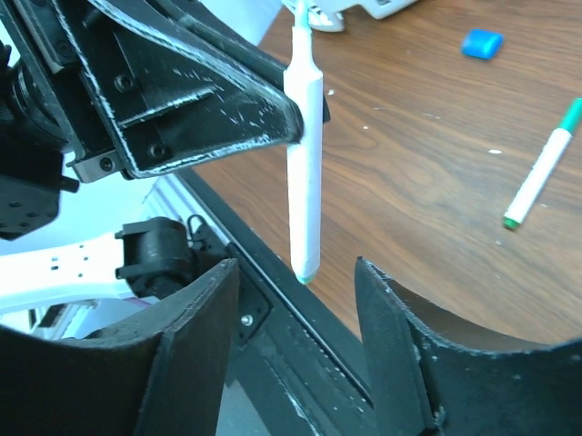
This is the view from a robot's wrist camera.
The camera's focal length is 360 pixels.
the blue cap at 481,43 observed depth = 35.7 cm
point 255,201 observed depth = 51.3 cm
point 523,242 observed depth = 30.2 cm
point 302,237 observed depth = 14.8 cm
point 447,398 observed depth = 5.8 cm
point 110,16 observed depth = 12.3 cm
